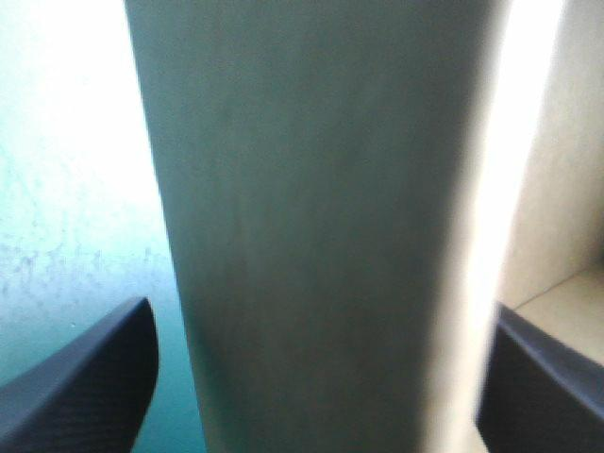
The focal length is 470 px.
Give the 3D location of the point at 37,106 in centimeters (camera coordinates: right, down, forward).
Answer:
(-17.1, -6.4, 31.0)

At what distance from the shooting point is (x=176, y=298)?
0.319 m

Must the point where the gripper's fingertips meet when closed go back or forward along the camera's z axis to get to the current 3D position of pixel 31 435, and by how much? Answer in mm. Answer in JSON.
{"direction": "back", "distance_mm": 53}

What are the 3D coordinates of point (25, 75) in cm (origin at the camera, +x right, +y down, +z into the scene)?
(-18.0, -8.5, 31.2)

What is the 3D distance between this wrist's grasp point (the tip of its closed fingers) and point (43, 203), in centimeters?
23.7

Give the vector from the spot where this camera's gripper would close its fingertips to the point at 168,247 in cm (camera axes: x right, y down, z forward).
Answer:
(-9.3, 0.0, 20.8)

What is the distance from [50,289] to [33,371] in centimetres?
21.9

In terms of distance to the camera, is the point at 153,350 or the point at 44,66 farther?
the point at 44,66

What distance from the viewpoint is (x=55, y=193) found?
29.8cm

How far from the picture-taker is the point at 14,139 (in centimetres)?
29.5

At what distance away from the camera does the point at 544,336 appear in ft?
0.300

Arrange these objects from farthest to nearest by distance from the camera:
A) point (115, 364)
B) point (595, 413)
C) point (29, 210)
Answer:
1. point (29, 210)
2. point (115, 364)
3. point (595, 413)

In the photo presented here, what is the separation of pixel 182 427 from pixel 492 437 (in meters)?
0.245

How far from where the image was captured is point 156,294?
0.311m

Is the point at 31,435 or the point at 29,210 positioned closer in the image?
the point at 31,435

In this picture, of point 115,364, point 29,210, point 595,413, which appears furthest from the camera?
point 29,210

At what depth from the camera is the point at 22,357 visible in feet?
0.849

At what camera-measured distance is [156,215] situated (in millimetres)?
331

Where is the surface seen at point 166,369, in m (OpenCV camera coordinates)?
(-0.084, 0.107, 0.301)

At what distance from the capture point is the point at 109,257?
0.995 ft

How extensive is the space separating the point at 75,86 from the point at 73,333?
6.63 inches

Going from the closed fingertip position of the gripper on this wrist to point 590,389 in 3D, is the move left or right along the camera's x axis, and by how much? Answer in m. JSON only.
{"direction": "right", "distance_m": 0.043}

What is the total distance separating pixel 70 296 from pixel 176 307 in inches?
2.59

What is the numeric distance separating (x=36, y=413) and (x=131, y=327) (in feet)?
0.110

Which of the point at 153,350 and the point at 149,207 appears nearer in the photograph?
the point at 153,350

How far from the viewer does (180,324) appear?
315 mm
